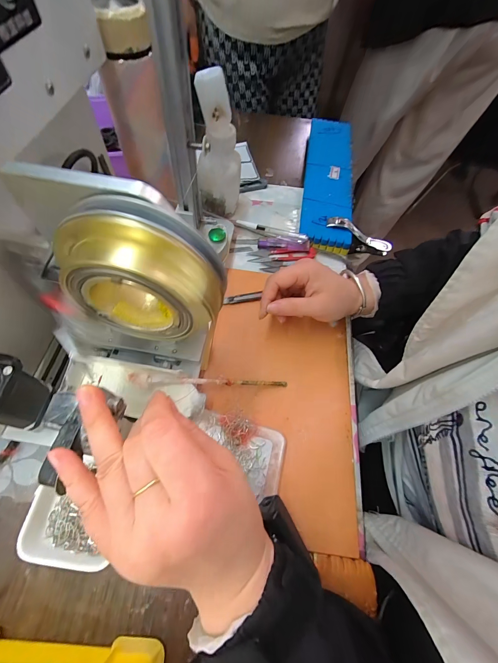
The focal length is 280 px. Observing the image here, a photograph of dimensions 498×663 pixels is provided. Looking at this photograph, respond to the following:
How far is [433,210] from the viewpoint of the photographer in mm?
1661

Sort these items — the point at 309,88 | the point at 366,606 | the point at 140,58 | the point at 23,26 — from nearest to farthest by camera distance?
the point at 23,26 → the point at 366,606 → the point at 140,58 → the point at 309,88

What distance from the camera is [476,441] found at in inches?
8.81

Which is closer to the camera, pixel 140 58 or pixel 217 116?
pixel 140 58

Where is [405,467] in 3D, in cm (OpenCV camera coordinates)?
(17.6, 15.5, 31.5)

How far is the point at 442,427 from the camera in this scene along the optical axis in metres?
0.25

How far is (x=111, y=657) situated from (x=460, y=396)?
0.34m

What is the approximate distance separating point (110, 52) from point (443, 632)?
52.2cm

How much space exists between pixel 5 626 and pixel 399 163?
1266 millimetres

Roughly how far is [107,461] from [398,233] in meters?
2.00

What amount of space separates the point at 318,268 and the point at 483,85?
2.805ft

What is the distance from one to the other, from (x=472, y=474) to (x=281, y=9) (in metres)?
0.82

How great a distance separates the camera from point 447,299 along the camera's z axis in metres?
0.24

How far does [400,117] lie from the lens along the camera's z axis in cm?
78.9

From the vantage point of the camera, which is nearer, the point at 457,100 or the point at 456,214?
the point at 457,100

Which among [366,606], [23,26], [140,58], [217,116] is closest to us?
[23,26]

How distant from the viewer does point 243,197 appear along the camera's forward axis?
49.0 centimetres

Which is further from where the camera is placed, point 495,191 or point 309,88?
point 495,191

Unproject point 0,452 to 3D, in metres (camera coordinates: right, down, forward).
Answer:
(-0.251, 0.123, 0.269)

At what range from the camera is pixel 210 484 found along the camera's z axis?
13.9 centimetres

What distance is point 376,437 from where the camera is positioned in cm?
32.3

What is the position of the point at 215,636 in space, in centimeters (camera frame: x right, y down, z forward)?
(-2.0, 17.6, 15.6)

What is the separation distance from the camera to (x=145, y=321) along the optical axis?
218mm
